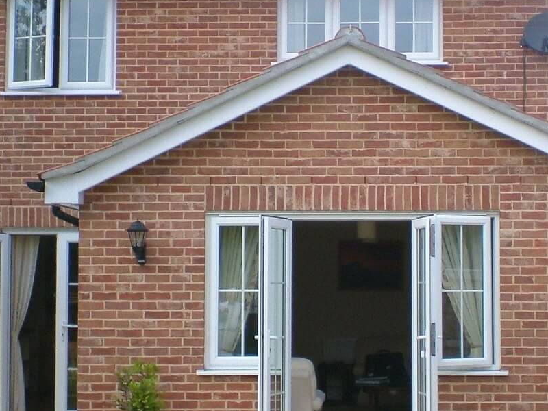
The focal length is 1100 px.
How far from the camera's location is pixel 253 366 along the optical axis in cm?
1024

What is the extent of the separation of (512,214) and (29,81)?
20.0 feet

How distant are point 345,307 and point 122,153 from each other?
7.70 meters

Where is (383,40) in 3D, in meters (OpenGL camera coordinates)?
(1.28, 1.91, -12.72)

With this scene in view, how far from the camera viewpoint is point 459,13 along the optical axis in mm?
12607

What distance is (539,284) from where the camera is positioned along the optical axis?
9994 millimetres

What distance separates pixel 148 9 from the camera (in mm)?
13063

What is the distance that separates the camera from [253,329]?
34.0ft

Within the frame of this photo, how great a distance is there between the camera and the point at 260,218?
1003 cm

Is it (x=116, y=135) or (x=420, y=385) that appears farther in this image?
(x=116, y=135)

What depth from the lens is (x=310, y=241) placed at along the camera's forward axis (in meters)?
17.4

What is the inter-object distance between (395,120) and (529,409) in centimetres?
294

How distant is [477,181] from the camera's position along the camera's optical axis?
10095 mm

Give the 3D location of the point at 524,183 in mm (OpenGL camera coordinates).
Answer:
(2319, 208, -10054)

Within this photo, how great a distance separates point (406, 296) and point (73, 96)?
21.4 feet

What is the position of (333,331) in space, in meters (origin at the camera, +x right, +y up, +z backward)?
(0.93, -1.98, -17.16)

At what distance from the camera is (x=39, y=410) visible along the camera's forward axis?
13.5 m

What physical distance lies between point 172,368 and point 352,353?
20.1 ft

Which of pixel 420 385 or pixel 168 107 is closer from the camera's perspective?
pixel 420 385

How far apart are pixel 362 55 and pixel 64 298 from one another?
4930mm
